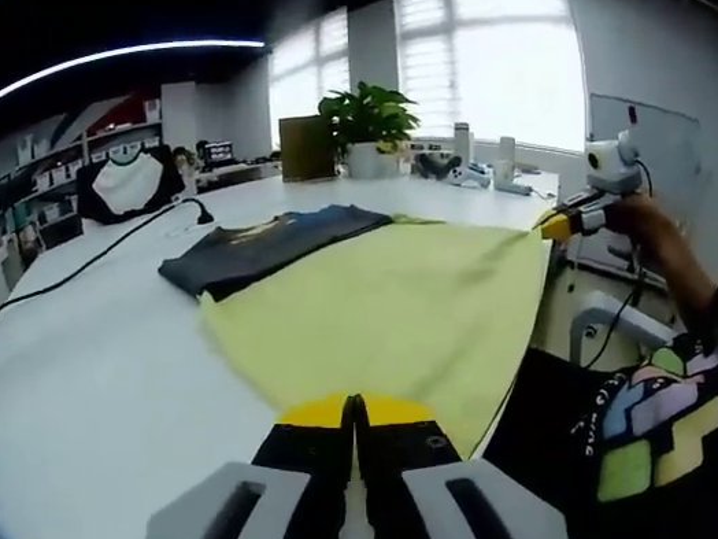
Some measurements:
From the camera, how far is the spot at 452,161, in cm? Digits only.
87.6
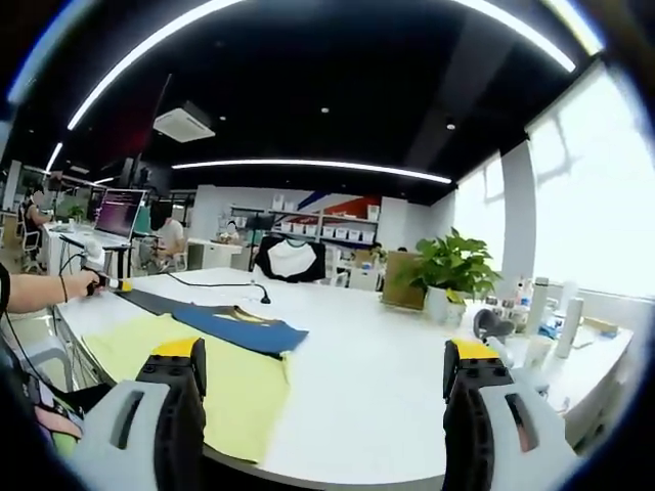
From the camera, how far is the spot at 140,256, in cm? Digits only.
174.8
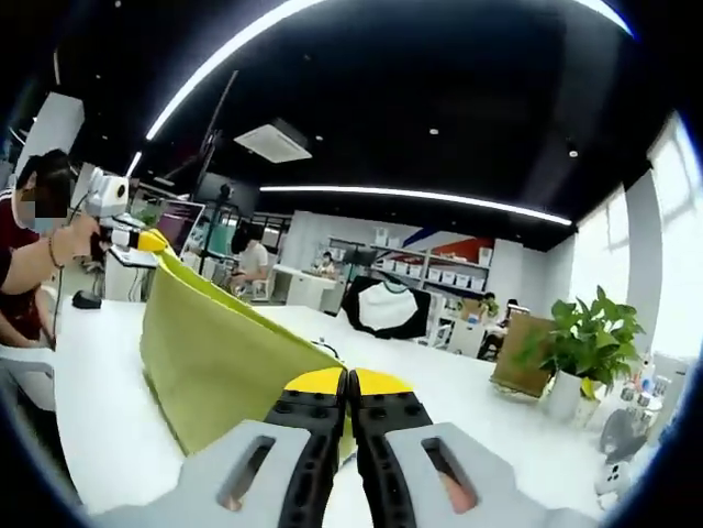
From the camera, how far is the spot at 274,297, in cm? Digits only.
405.4
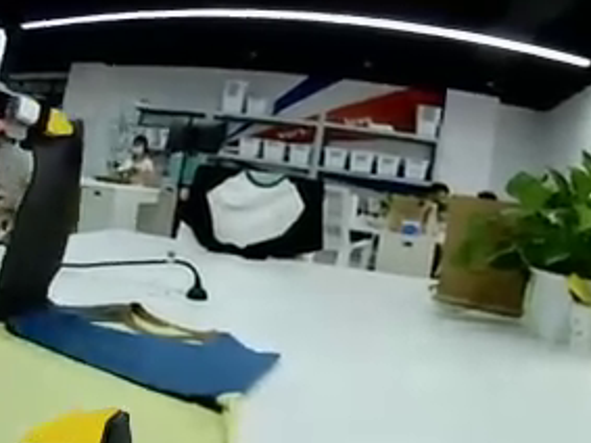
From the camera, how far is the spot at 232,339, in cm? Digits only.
56.1
